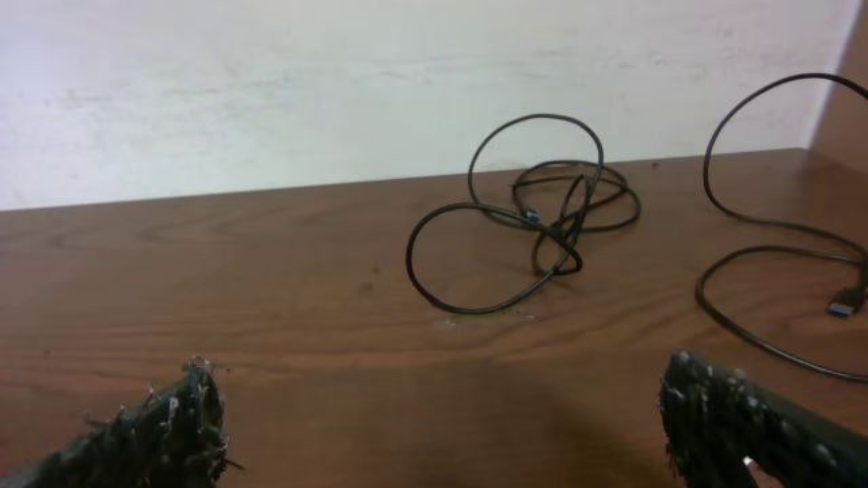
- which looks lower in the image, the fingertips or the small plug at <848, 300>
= The fingertips.
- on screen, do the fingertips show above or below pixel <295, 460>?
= Above.
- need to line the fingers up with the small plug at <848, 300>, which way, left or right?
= right
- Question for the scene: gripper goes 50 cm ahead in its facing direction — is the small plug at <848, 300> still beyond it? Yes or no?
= No.
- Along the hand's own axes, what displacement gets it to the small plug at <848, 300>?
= Right 32.6 cm / down 11.2 cm / forward 22.3 cm.
